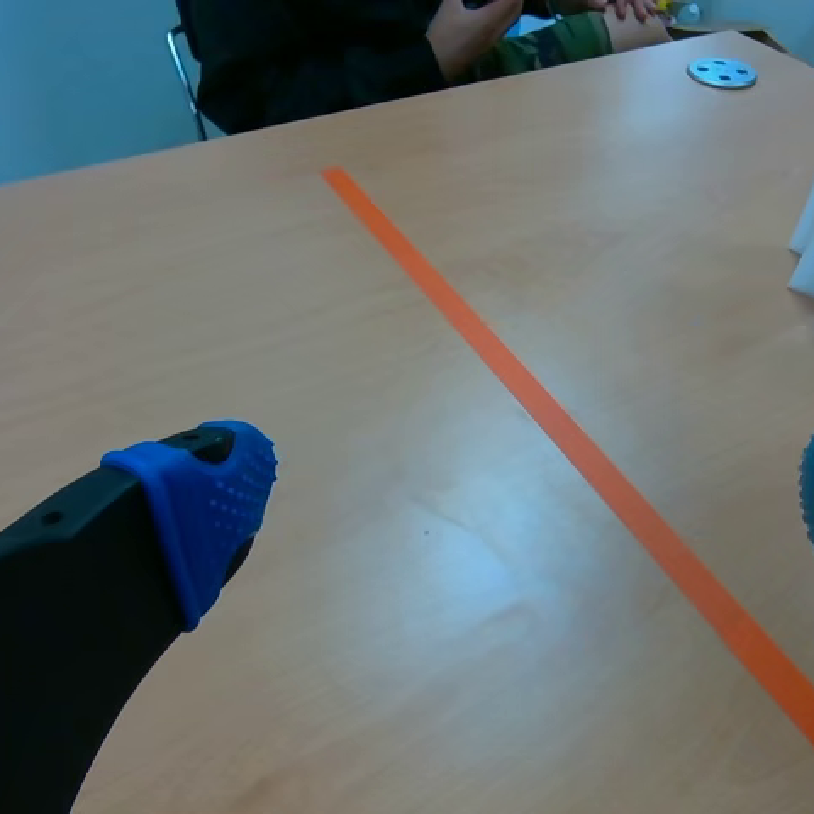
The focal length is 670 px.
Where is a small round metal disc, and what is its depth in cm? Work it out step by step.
Pixel: (714, 72)
Edge pixels: (687, 68), (754, 77)
Span in pixels = sqrt((754 - 687)^2 + (77 - 68)^2) = 68 px
Actual span: about 6.8 cm
Depth = focal length * actual span / span in pixels = 670 * 6.8 / 68 = 67.0 cm
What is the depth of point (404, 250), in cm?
47.3
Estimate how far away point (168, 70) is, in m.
0.938
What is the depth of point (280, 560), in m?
0.316
